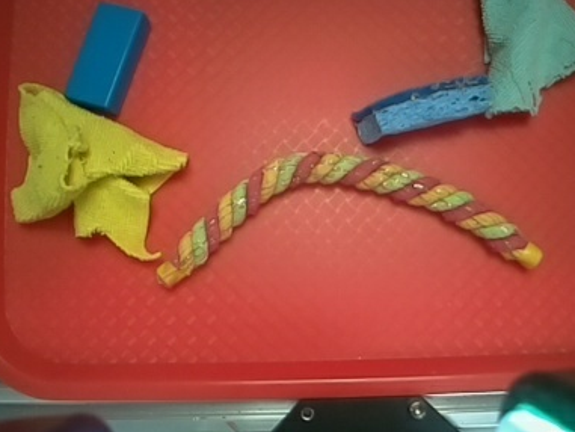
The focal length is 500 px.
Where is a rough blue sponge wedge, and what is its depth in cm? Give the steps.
Position in the image: (424, 106)
Edge pixels: (355, 126), (489, 91)
Size in the image = sqrt((489 - 355)**2 + (126 - 91)**2) = 138 px
Real size ~ 7.5 cm
Depth = focal length * real size / size in the image = 500 * 7.5 / 138 = 27.2 cm
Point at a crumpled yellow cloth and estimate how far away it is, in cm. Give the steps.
Position in the image: (83, 171)
Edge pixels: (74, 224), (106, 118)
Size in the image = sqrt((106 - 74)**2 + (224 - 118)**2) = 111 px
Real size ~ 6.0 cm
Depth = focal length * real size / size in the image = 500 * 6.0 / 111 = 27.0 cm
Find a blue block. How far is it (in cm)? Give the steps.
Position in the image: (109, 58)
Edge pixels: (80, 47), (134, 67)
Size in the image = sqrt((134 - 80)**2 + (67 - 47)**2) = 58 px
Real size ~ 3.3 cm
Depth = focal length * real size / size in the image = 500 * 3.3 / 58 = 28.4 cm
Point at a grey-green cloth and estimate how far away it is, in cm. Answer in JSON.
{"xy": [530, 35], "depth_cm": 27.1}
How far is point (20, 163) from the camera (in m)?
0.278
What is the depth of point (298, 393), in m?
0.266
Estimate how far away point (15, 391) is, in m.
0.274
